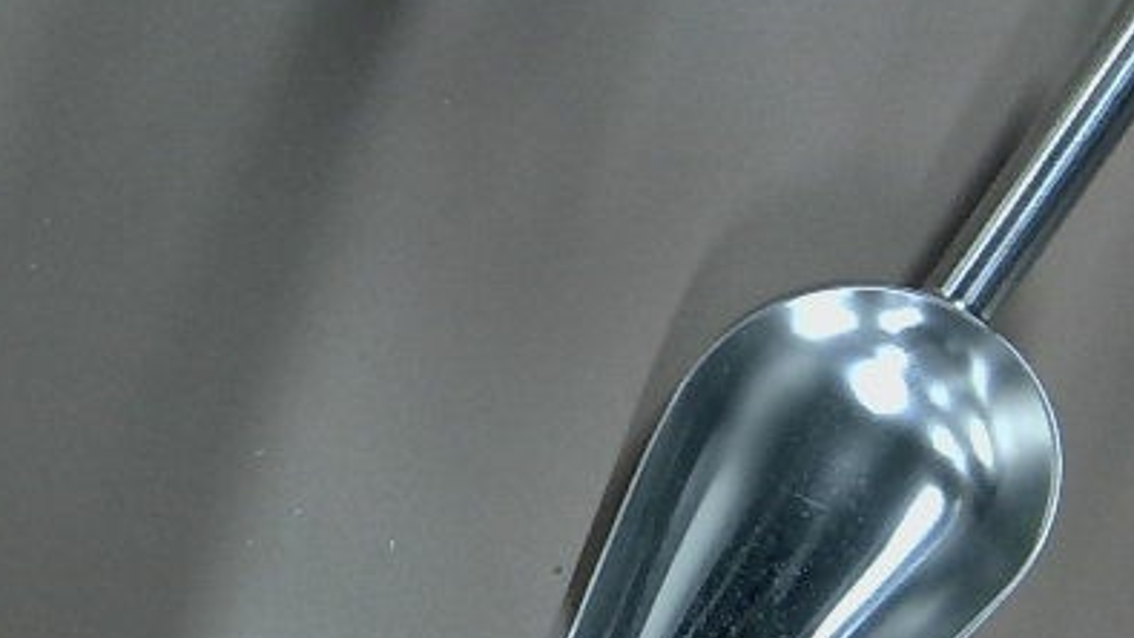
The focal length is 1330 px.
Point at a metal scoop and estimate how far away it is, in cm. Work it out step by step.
Pixel: (848, 478)
Opposite edges: (827, 288), (1053, 514)
Size in pixels = √((1053 - 827)² + (514 - 288)²) = 320 px
True size ≈ 7.9 cm
Distance = focal length · true size / size in pixels = 1330 · 7.9 / 320 = 32.8 cm
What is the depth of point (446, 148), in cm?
35.7
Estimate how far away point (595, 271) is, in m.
0.360
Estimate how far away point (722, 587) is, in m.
0.345
